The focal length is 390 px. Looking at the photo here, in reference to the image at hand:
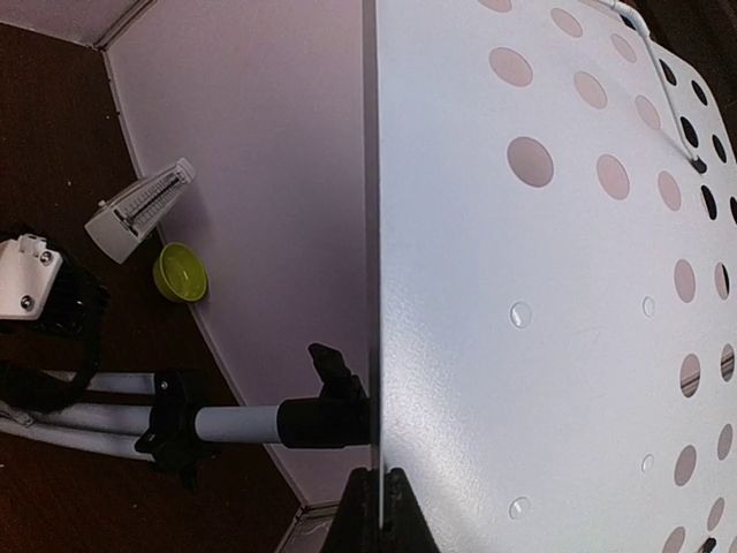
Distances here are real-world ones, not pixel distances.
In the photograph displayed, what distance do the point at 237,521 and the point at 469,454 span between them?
0.640m

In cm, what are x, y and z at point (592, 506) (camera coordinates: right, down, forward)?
(8.1, 8.6, 11.1)

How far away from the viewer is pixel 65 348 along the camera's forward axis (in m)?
0.408

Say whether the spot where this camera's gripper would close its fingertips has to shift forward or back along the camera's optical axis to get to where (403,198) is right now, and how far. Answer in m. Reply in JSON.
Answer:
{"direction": "forward", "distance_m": 0.022}

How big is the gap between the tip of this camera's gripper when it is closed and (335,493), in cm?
76.9

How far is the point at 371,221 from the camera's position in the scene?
114 millimetres

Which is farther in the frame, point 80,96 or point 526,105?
point 80,96

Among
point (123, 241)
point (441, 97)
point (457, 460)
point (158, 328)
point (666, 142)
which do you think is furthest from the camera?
point (158, 328)

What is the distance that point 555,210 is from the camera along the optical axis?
0.128 m

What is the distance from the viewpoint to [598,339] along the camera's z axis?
0.123 metres

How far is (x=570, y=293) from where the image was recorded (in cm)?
12.3

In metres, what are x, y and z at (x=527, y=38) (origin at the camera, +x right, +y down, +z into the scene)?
(0.067, -0.103, 0.141)

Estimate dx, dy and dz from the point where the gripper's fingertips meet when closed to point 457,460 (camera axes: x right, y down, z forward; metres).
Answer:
(0.022, -0.001, 0.010)

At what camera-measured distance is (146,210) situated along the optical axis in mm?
528

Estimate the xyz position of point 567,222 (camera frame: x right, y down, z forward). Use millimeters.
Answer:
(69, -18, 128)

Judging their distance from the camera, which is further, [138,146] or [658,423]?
[138,146]

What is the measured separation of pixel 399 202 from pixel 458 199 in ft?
0.066

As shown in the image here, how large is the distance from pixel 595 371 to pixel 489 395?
4.6 cm

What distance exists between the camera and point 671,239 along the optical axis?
14.2 centimetres

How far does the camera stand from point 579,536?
108 mm

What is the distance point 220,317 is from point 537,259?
692 mm

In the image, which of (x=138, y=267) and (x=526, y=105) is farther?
(x=138, y=267)

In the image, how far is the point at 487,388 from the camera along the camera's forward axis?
0.358ft

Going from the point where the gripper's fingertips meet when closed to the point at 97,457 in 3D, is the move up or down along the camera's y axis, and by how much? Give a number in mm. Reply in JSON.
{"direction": "down", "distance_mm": 187}

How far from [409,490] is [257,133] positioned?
674mm

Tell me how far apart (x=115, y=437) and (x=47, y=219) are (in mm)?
467

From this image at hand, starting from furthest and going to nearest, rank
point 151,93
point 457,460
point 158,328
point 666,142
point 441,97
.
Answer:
point 151,93 → point 158,328 → point 666,142 → point 441,97 → point 457,460
